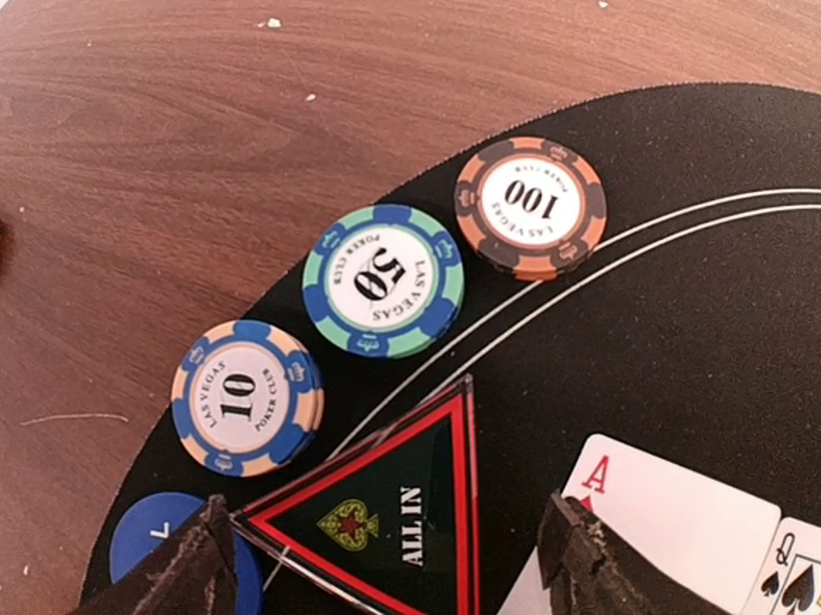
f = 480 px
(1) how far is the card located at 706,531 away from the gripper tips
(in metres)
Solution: 0.079 metres
